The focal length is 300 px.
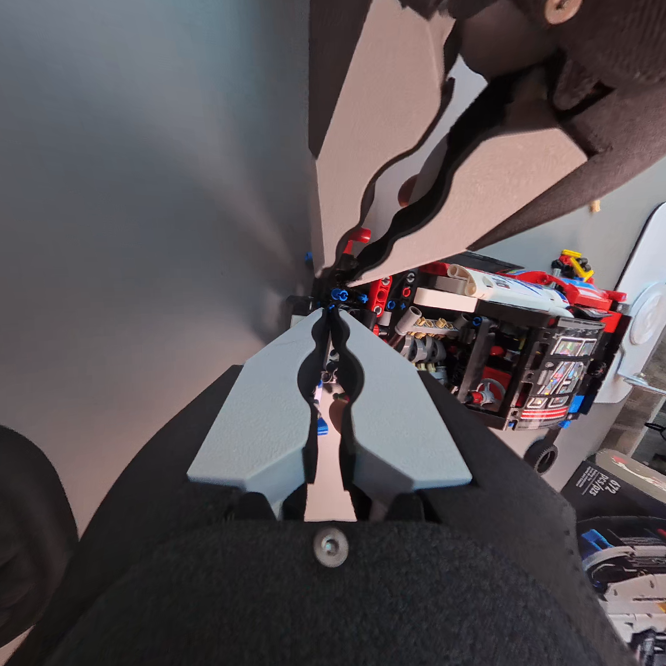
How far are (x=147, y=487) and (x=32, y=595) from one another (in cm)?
15.4

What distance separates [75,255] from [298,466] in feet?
0.413

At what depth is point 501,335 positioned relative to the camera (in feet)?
0.590

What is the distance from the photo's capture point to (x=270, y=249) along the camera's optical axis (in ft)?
0.502

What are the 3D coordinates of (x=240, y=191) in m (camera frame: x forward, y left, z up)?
(0.140, 0.043, 0.066)

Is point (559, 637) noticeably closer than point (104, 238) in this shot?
Yes

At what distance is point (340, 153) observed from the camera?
0.092 m

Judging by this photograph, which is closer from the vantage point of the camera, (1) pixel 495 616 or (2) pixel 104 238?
(1) pixel 495 616

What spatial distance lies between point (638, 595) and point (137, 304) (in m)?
0.570

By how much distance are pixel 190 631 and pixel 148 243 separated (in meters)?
0.135

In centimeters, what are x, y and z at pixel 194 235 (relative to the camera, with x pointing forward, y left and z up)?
(13.7, 6.4, 4.4)

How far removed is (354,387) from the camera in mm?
100

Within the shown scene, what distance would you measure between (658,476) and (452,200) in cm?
56.1

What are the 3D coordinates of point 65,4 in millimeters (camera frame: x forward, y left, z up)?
(101, 89, 109)

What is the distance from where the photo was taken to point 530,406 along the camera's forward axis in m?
0.178

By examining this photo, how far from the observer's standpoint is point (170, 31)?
114 mm

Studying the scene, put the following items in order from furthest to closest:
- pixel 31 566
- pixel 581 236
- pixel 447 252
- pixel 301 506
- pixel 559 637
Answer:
pixel 581 236
pixel 301 506
pixel 31 566
pixel 447 252
pixel 559 637

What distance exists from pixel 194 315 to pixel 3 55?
103mm

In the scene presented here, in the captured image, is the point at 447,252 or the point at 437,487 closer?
the point at 437,487

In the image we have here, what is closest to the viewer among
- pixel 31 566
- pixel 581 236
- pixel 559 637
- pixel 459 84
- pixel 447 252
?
pixel 559 637

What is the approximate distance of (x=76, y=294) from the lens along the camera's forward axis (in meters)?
0.124

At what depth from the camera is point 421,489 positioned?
6.2 centimetres

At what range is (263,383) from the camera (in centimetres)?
8.8
